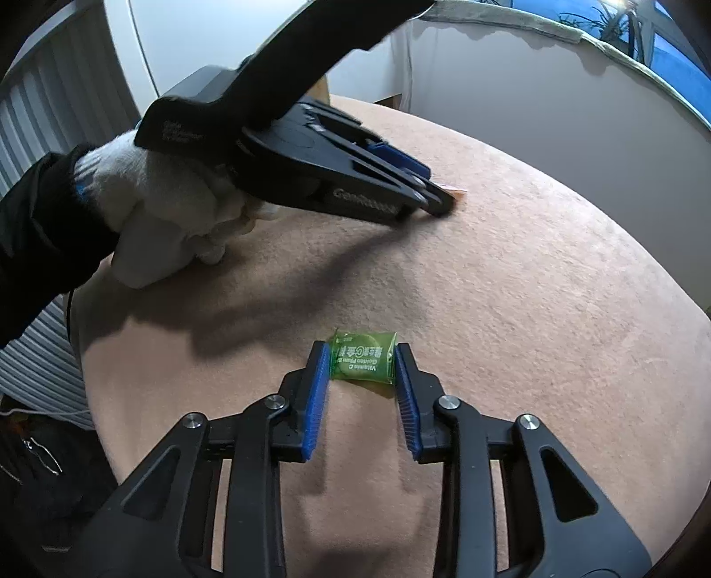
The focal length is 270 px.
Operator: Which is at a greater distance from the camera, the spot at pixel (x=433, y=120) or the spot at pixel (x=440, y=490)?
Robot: the spot at pixel (x=433, y=120)
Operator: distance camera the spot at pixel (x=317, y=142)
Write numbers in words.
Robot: ninety-six millimetres
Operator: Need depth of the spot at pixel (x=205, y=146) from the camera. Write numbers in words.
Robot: seventy-five millimetres
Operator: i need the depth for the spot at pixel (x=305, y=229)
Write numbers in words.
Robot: one hundred eighty millimetres
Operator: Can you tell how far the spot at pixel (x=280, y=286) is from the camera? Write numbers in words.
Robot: one hundred fifty-five millimetres
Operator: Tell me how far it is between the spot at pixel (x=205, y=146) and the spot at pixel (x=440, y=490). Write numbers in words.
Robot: one hundred sixty-two millimetres
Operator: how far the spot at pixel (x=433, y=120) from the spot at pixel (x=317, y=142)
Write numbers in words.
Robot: seven hundred fifty millimetres
